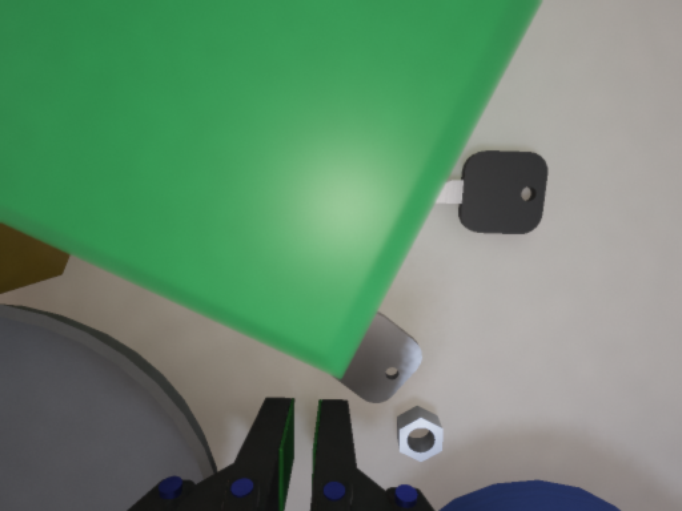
Are the camera and the key located at (378,358) separated by more than 30 cm?
no
what is distance of the bowl located at (87,419) to the camera
Report lengths in centimetres. Roughly is fine. Reply in plain English.
The camera is 12 cm from the bowl located at (87,419).
Is the gap between the camera and the nut located at (418,443) smaller than 8 cm?
no
Depth estimate for the spot at pixel (151,407), please. Report lengths in centimetres. Roughly is fine. Reply in plain English.
12 cm from the camera.
What's the distance from my viewpoint to the spot at pixel (588,499)? Report lengths in centimetres. Roughly is fine. Reply in plain English.
12 cm from the camera.
